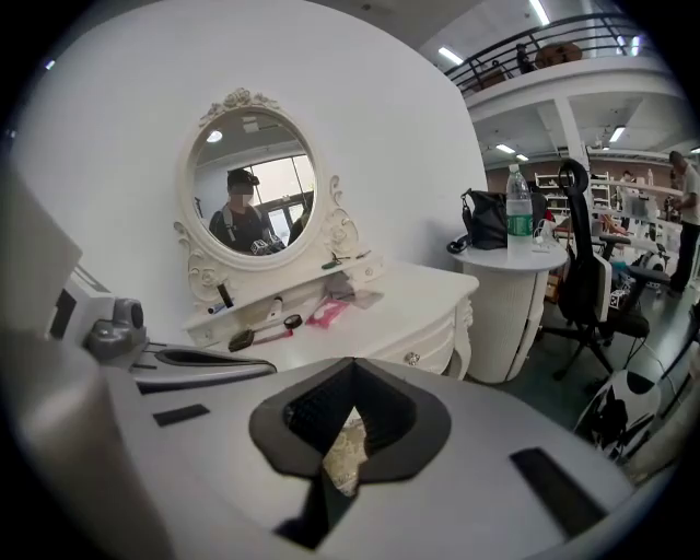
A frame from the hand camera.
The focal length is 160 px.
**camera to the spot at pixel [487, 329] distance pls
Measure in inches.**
24.4 in.

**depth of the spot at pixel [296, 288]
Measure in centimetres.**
Roughly 56.4 cm.

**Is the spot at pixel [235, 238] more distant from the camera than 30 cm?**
yep

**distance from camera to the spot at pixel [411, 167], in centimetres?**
Approximately 71.9 cm.

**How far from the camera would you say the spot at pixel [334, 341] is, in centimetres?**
I'd estimate 33.0 cm.

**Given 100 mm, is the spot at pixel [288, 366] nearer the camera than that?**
nope

